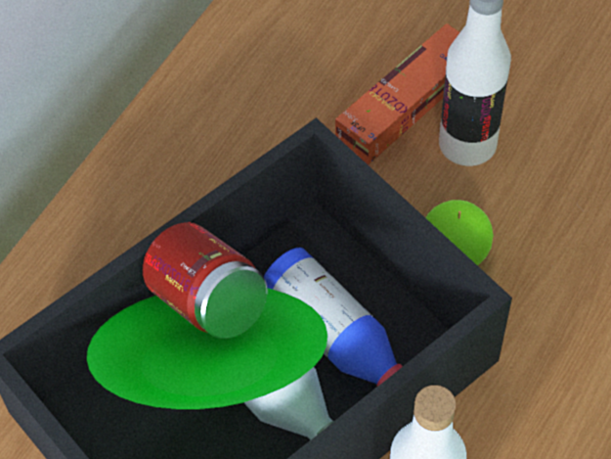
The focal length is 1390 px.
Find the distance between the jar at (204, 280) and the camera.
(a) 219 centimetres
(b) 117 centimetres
b
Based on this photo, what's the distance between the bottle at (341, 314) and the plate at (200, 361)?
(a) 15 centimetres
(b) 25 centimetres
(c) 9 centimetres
a
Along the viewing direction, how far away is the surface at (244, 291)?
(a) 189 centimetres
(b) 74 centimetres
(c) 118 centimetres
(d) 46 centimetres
c
